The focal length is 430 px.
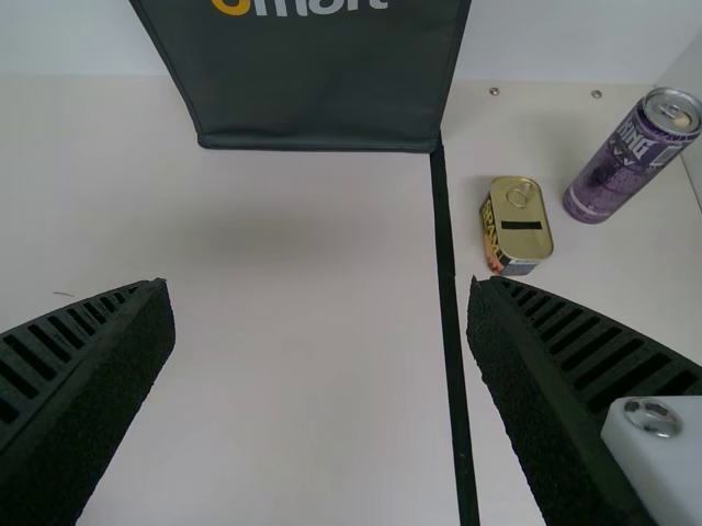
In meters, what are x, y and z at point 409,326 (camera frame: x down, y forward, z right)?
(0.066, 0.446, 0.060)

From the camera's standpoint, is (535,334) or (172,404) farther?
(172,404)

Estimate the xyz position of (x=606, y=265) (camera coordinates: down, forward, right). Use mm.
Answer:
(3, 479, 285)

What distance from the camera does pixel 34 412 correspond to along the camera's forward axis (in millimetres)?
68

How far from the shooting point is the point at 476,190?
0.518 metres

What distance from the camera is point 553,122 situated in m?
0.565

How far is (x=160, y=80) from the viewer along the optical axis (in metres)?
0.585

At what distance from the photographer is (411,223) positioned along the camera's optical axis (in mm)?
498

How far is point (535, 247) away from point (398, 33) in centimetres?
24.6

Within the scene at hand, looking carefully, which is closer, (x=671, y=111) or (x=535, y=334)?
(x=535, y=334)

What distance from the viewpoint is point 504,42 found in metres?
0.542

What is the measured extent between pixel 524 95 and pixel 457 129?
117mm

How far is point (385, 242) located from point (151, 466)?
0.318 m

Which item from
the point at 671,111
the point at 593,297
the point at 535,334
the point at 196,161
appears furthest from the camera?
the point at 196,161

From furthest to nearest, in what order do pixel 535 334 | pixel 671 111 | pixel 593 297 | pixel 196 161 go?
1. pixel 196 161
2. pixel 593 297
3. pixel 671 111
4. pixel 535 334

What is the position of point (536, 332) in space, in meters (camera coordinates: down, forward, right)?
(0.014, 0.088, 0.038)

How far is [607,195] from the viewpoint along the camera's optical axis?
1.472ft

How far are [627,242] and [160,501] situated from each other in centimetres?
55.2

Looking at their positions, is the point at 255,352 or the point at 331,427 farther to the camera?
the point at 255,352

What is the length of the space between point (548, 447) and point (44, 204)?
0.592 meters

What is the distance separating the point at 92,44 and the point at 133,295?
60.0 centimetres

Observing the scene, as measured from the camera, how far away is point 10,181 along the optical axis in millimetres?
514

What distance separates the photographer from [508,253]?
0.431 meters
